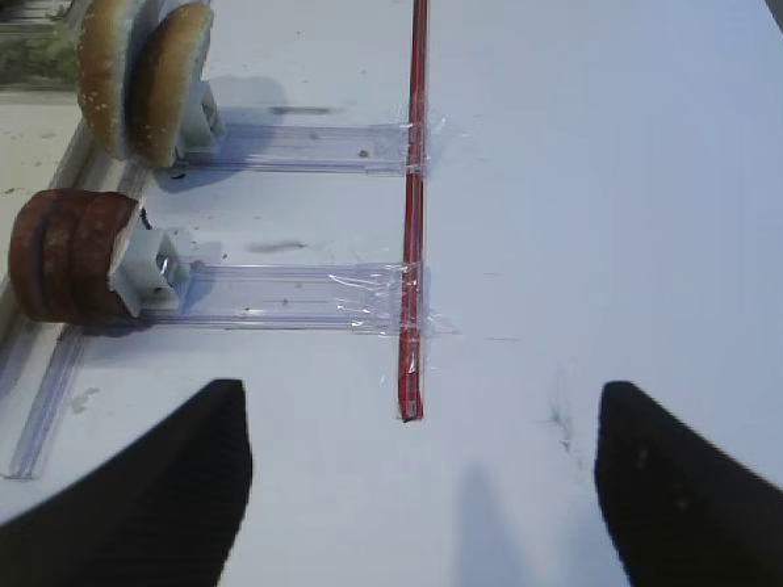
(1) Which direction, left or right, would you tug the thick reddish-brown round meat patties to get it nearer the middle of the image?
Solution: right
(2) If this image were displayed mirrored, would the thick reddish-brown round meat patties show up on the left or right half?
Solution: right
